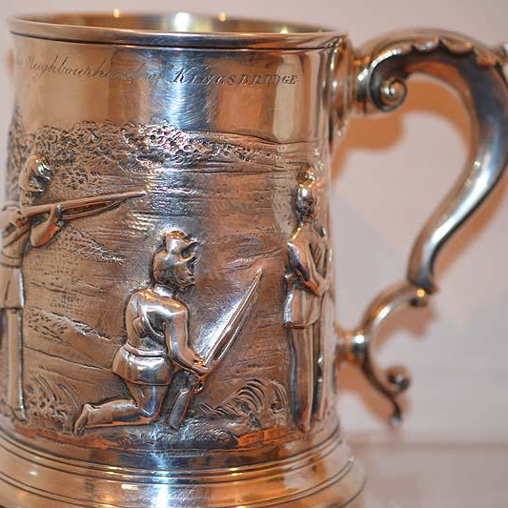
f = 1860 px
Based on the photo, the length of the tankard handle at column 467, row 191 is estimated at 4.1 inches.
